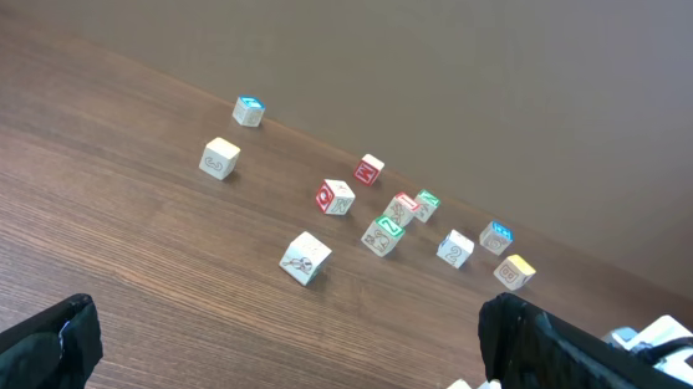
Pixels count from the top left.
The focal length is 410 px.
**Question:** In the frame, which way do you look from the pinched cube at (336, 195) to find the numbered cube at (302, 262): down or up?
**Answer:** down

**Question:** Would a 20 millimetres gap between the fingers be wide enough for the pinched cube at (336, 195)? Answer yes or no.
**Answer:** No.

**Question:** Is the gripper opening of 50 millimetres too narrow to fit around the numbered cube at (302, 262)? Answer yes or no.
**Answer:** No.

